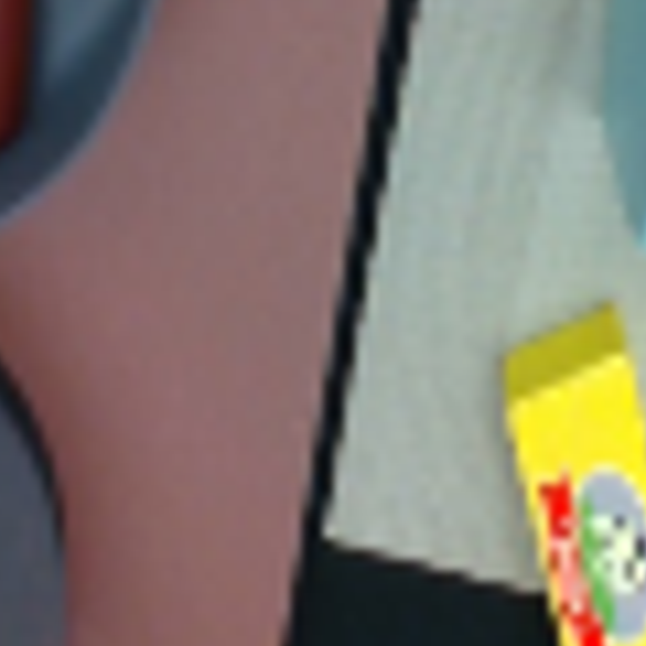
(1) Measure how far the yellow block near 597,522 and pixel 263,425 are from each other. In mm, please.
Solution: 101 mm.
(2) How far back from the lens is the yellow block near 597,522 in mm?
Solution: 384 mm.
(3) How far is pixel 263,296 to pixel 231,349 in mm?
Solution: 16 mm.
(4) Let me know the depth of pixel 209,59. In mm, please.
Solution: 360 mm.
